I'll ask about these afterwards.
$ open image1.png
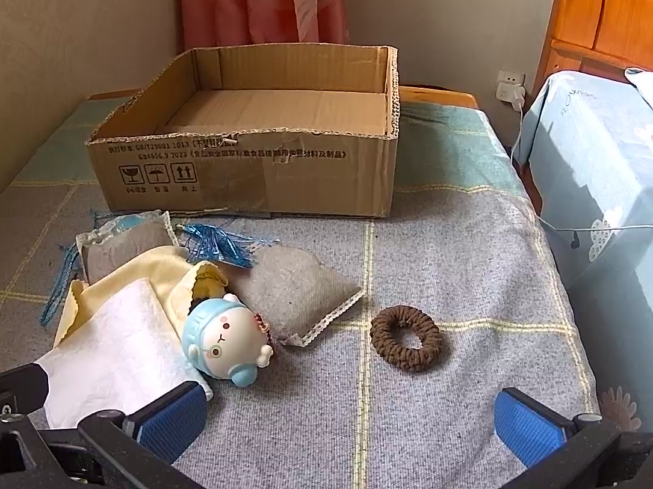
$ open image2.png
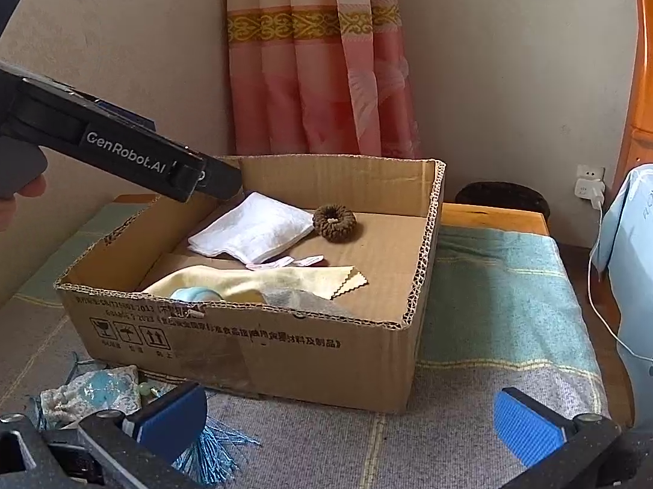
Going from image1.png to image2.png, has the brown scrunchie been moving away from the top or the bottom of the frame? the bottom
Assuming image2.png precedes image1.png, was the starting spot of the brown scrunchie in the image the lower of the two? no
